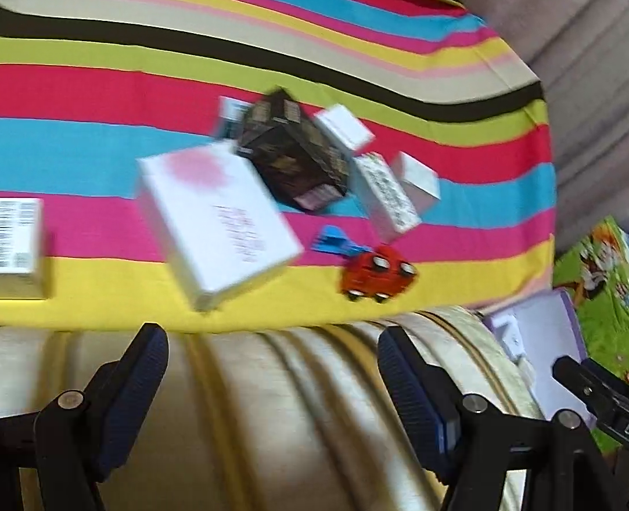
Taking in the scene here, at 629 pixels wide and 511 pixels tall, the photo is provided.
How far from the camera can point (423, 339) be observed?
0.719ft

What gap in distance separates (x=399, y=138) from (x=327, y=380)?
1.062ft

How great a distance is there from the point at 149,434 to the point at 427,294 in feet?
0.827

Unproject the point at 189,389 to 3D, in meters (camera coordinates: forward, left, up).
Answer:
(0.134, 0.050, -0.057)

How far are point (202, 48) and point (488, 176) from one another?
40.2 cm

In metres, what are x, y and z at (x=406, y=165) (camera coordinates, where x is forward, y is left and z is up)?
(0.313, -0.086, 0.081)

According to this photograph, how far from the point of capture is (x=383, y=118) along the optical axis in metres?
0.405

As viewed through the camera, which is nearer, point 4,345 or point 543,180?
point 4,345

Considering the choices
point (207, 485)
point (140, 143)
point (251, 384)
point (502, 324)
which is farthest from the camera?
point (502, 324)

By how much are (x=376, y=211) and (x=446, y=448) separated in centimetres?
23.9

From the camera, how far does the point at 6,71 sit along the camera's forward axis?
178mm

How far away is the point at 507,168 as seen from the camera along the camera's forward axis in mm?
462

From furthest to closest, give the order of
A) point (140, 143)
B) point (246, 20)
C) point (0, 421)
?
1. point (246, 20)
2. point (140, 143)
3. point (0, 421)

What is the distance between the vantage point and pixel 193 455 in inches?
4.30

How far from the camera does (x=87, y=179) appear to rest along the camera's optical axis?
191 mm

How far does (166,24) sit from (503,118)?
0.499 m

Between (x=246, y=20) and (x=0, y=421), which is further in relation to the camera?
(x=246, y=20)

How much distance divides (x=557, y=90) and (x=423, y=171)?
627 millimetres

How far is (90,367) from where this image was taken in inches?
4.84

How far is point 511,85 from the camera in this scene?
0.496 meters

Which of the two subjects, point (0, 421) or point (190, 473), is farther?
point (190, 473)

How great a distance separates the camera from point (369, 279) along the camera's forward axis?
243mm

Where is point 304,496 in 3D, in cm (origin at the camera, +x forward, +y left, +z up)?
(11.0, 0.1, -8.9)
